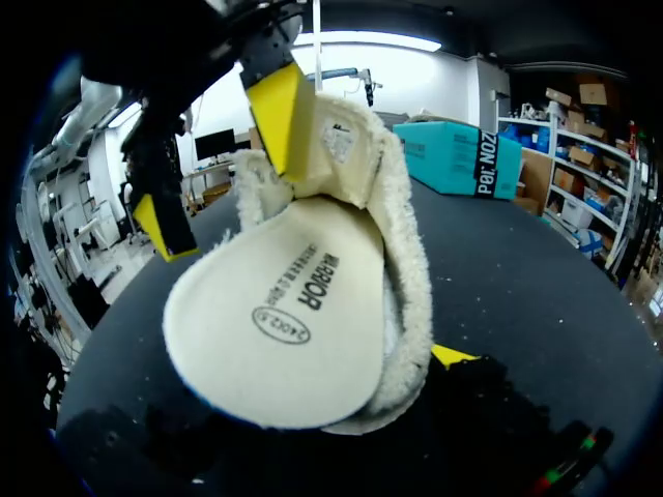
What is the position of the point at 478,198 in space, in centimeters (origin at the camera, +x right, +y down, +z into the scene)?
(28.1, -14.1, 38.5)

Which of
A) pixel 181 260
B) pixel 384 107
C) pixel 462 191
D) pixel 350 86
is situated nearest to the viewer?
pixel 181 260

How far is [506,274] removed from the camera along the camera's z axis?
16.5cm

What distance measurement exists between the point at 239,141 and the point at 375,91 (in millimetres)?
2132

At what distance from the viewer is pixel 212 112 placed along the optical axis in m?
2.181

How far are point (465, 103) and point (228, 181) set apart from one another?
163.69 inches

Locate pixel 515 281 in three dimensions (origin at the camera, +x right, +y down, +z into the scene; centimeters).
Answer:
(15.7, 1.5, 15.7)

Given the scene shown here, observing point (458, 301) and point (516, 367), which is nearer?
point (516, 367)

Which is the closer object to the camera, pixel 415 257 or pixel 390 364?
pixel 390 364

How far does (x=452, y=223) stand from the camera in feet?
0.865

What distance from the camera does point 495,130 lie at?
2592mm

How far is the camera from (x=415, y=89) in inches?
96.94

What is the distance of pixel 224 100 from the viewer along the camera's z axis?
213.0 cm

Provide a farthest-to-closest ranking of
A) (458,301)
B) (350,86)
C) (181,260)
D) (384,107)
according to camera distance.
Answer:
(384,107) > (350,86) > (181,260) > (458,301)

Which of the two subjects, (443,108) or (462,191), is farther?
(443,108)

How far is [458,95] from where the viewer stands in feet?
8.118

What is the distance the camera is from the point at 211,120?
2247mm

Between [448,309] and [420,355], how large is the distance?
3.58 inches

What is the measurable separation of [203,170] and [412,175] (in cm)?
283.8

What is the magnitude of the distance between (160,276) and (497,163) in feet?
1.981

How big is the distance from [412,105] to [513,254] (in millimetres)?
3576

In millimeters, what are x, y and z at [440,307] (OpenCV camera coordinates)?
(66, 30, 140)

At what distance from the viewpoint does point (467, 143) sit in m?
0.320
